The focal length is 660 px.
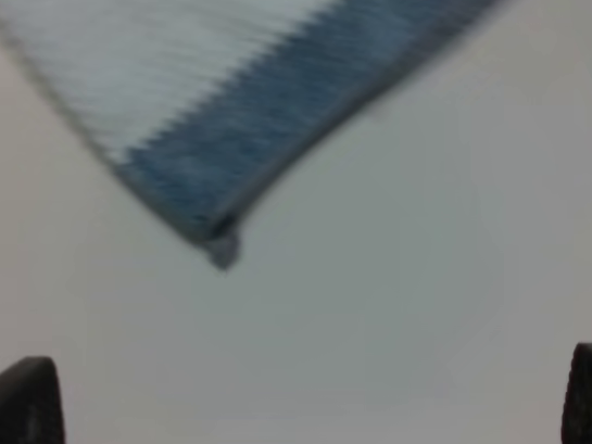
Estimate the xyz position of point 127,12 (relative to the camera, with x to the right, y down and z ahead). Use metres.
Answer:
(-0.079, -0.098, 0.312)

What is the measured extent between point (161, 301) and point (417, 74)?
192 millimetres

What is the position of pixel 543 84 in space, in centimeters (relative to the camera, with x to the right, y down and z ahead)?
(15.1, -8.4, 40.8)

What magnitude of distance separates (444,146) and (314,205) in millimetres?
88

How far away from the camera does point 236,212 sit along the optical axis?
0.352 m

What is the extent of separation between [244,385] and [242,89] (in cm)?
15.7

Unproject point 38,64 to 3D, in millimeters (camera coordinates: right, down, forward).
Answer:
(-119, -73, 310)

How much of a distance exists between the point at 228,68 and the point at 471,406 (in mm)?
243

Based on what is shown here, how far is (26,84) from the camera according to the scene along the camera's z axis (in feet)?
1.053

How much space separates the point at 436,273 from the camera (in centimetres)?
38.9

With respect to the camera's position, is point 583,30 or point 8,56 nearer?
point 8,56

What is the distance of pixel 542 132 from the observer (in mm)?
408

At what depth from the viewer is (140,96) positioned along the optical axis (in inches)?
12.61

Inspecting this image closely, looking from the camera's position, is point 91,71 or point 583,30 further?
point 583,30

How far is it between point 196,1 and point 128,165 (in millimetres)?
85

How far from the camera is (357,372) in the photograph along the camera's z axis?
37.6 centimetres

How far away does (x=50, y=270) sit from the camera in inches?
12.85

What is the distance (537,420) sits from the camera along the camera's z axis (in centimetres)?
41.3

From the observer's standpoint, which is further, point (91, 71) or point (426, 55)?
point (426, 55)

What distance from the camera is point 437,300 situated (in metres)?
0.389
